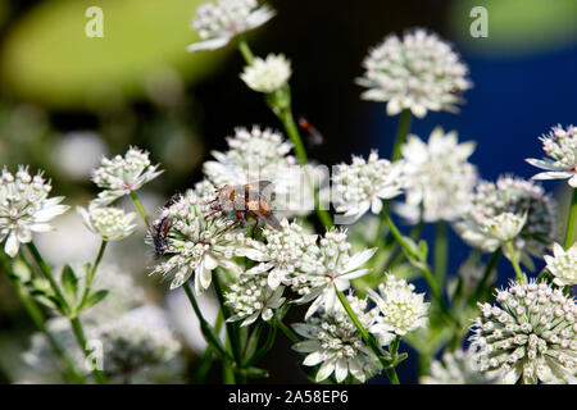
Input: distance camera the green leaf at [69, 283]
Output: roughly 0.187 meters
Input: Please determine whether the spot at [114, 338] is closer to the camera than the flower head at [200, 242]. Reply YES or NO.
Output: NO
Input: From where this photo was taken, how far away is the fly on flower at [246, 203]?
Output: roughly 0.170 meters
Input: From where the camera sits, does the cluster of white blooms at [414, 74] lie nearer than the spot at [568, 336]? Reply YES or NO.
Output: NO
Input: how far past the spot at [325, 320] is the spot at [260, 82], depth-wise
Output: roughly 0.030 meters
